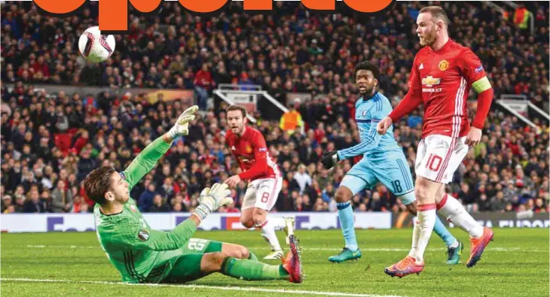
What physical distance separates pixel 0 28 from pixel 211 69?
643 cm

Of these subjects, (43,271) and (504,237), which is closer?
(43,271)

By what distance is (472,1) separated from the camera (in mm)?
37938

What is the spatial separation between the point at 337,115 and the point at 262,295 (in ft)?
69.3

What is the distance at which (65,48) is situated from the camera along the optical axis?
2750cm

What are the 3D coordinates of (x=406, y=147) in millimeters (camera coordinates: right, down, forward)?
(3711, -21, 26984)

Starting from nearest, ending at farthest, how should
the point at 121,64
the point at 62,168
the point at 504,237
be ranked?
the point at 504,237
the point at 62,168
the point at 121,64

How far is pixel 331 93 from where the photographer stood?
30.1 meters

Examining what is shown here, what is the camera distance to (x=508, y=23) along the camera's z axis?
125 feet

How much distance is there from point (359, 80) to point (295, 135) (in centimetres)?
1422

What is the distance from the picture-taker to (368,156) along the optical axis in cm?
1295

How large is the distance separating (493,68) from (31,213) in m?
18.7

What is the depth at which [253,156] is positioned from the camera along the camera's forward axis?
521 inches

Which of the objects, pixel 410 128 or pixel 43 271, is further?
pixel 410 128

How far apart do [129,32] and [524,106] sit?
14.7m

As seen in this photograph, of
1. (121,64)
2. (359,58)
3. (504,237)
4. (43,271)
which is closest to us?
(43,271)

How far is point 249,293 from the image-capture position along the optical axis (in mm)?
8258

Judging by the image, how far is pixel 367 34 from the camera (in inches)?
1341

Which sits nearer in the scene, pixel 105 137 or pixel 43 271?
pixel 43 271

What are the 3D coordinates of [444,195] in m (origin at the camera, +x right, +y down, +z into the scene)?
(1.94, 0.54, 10.94)

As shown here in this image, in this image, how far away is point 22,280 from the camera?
32.3ft

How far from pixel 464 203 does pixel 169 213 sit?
842cm

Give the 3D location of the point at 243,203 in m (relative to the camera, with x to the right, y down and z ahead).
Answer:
(-0.45, 0.79, 13.70)
